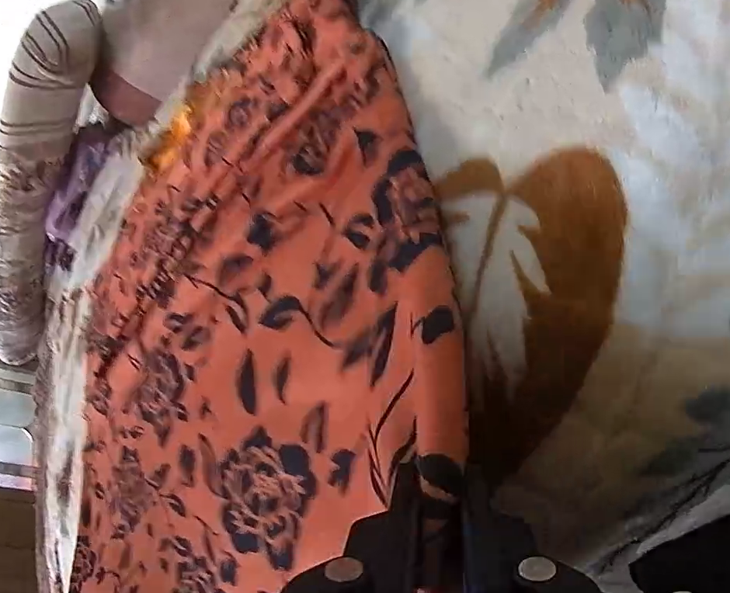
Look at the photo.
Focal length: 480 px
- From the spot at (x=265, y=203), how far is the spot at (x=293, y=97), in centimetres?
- 9.2 centimetres
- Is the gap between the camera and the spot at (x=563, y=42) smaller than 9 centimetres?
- No
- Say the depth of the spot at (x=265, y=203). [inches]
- 10.8 inches
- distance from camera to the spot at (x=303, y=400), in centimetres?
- 21.2 centimetres
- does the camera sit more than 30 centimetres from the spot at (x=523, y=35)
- No
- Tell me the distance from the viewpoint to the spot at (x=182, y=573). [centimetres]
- 26.2 centimetres
